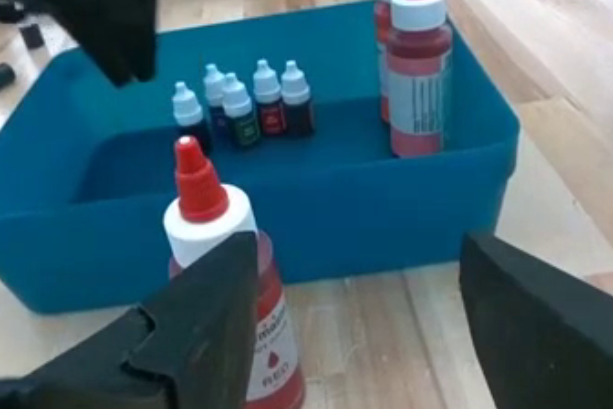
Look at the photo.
<question>Suppose the image is cut in two down the middle and only the left piece is saved. Is the red-capped bottle at pixel x=210, y=212 in the saved piece?</question>
<answer>Yes</answer>
<question>A stop to keep the red bottle at pixel x=420, y=37 from being dragged toward the gripper should go on which side of the red bottle at pixel x=420, y=37, left or right, in the camera's view?</question>
<answer>Left</answer>
<question>To set a cup down as far from the red-capped bottle at pixel x=210, y=212 as possible, which side of the image should it go on, left or right?</question>
<answer>Right</answer>
